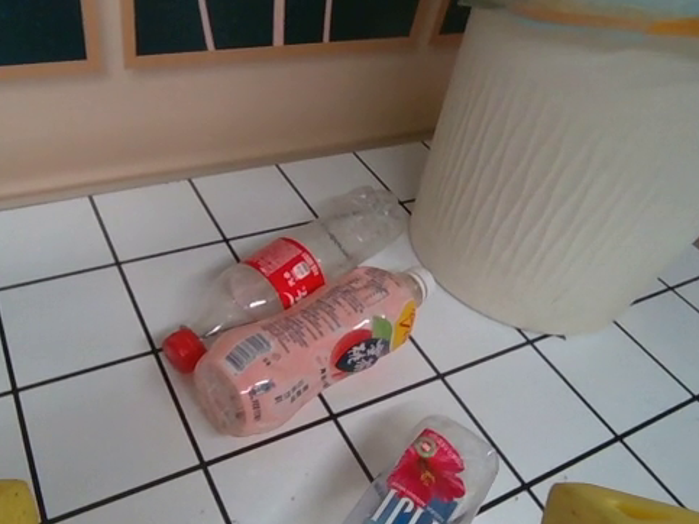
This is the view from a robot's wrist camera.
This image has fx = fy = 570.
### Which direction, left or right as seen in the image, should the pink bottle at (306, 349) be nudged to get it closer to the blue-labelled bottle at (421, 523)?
right

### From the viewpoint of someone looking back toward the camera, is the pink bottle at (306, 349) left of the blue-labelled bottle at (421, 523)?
no

